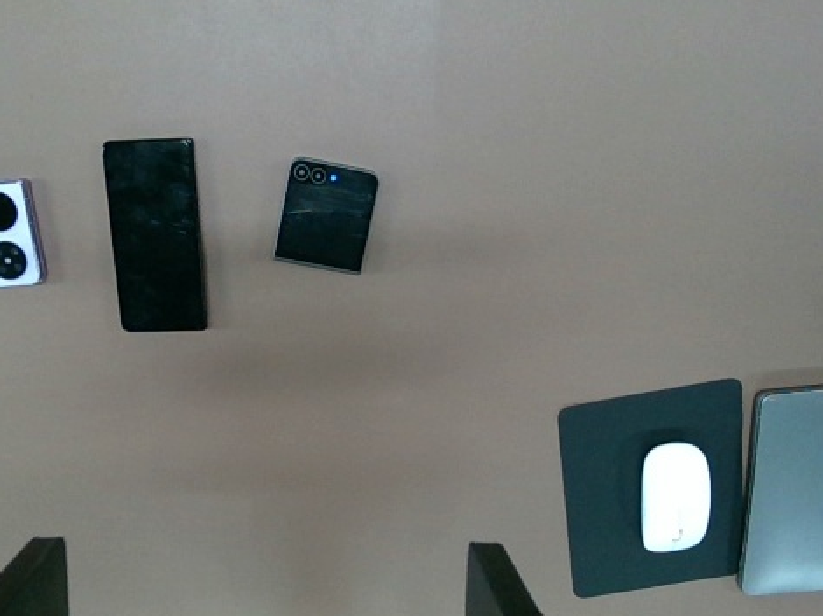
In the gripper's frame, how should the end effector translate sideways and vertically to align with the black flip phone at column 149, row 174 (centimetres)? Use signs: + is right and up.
-11.7, 12.8
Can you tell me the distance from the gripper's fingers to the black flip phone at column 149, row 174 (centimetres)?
41.7
